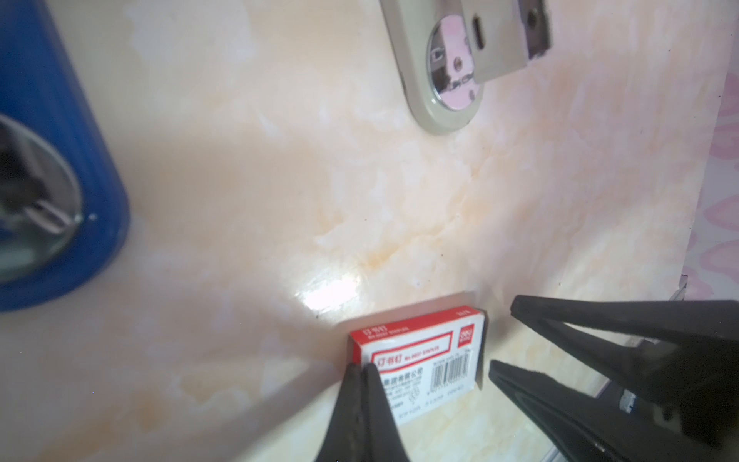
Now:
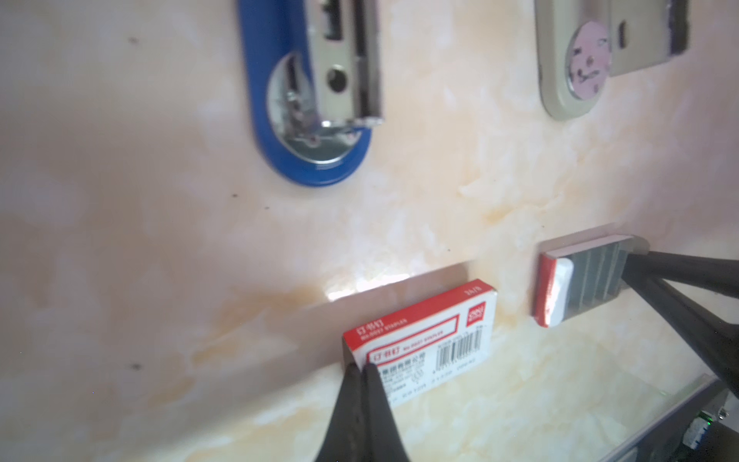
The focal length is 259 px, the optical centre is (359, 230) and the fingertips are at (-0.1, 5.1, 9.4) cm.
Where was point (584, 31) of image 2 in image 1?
[445, 27]
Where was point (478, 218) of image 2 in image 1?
[351, 268]
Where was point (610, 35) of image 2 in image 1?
[467, 33]
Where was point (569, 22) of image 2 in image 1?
[424, 17]
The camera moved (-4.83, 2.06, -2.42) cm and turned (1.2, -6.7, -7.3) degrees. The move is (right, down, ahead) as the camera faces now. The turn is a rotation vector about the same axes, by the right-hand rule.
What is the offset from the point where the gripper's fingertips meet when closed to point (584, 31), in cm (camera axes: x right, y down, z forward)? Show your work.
Same point in image 1: (445, 27)
Lens distortion: small
With the camera's turn undone = (445, 27) rotated by (-1.2, 6.7, 7.3) degrees = (505, 40)
Parallax in x = 505 - 584 = -79 px
Pixels from centre = 505 - 359 = 146 px
Depth = (focal length * move right - pixels from centre * move ahead) / parallax = (259 * (-4.83) - 146 * (-2.42)) / (-79) = (-1250.97 - (-353.32)) / (-79) = -897.65 / (-79) = 11.4 cm
Right of the camera: about 9.9 cm
Down from the camera: about -8.2 cm
From the fingertips = (right, down, depth) - fingertips = (9.9, -8.2, 11.4) - (-0.1, 5.1, 9.4) = (10.0, -13.3, 2.0) cm
Between the fingers? no
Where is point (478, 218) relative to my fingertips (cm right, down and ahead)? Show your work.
Same point in image 1: (351, 268)
Lens distortion: small
With the camera's turn undone = (351, 268) rotated by (-1.2, 6.7, 7.3) degrees = (376, 274)
Parallax in x = 376 - 478 = -102 px
Pixels from centre = 376 - 359 = 17 px
Depth = (focal length * move right - pixels from centre * move ahead) / parallax = (259 * (-4.83) - 17 * (-2.42)) / (-102) = (-1250.97 - (-41.14)) / (-102) = -1209.83 / (-102) = 11.9 cm
Right of the camera = (x - centre x) * depth / focal length = (478 - 359) * 11.9 / 259 = 5.5 cm
Down from the camera = (y - centre y) * depth / focal length = (218 - 230) * 11.9 / 259 = -0.6 cm
From the fingertips = (right, down, depth) - fingertips = (5.5, -0.6, 11.9) - (-0.1, 5.1, 9.4) = (5.6, -5.7, 2.5) cm
Between the fingers? no
